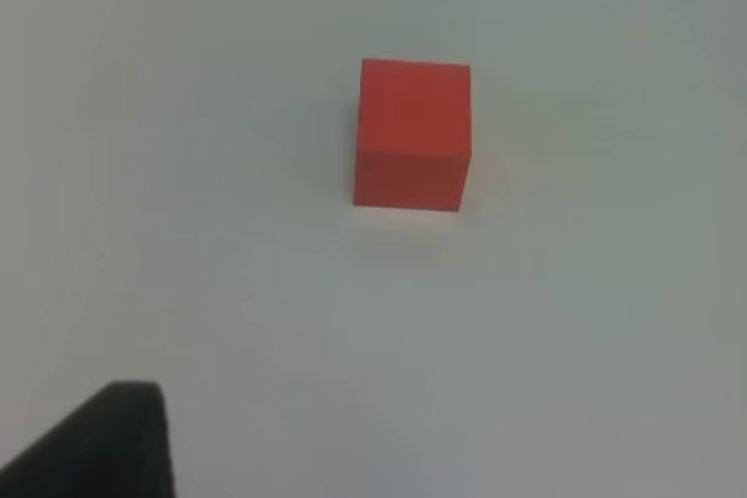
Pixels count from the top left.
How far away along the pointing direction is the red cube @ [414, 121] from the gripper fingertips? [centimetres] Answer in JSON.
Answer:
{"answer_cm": 24.7}
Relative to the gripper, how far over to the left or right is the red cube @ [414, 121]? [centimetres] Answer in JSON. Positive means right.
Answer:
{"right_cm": -2.8}
